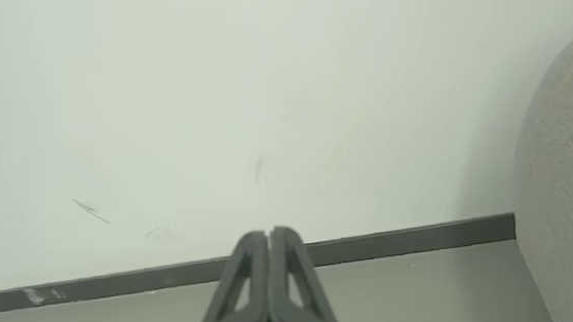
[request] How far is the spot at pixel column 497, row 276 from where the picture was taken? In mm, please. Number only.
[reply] 653
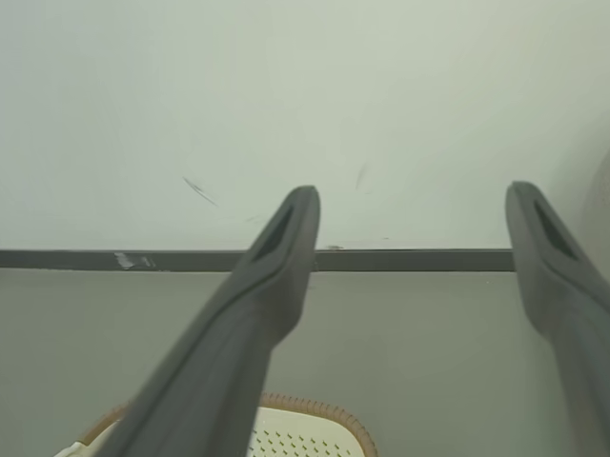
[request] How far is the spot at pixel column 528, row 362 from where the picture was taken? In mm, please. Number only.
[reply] 583
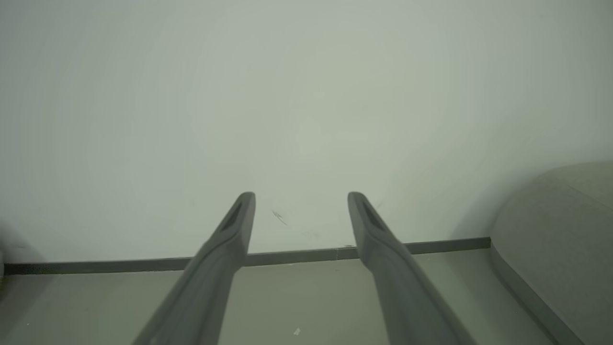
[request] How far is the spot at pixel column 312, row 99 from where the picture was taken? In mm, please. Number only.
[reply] 456
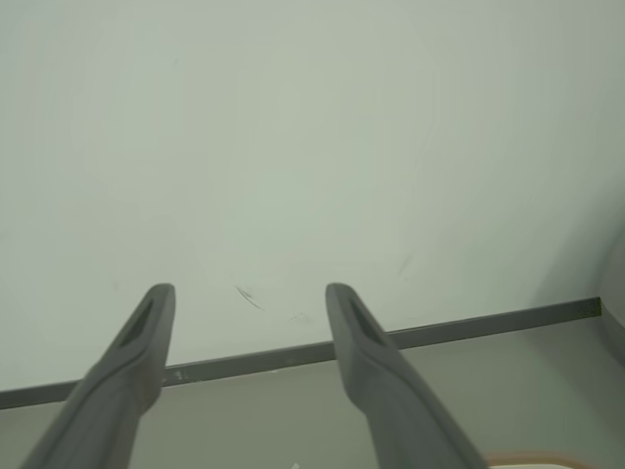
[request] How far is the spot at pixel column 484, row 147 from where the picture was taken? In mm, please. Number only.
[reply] 550
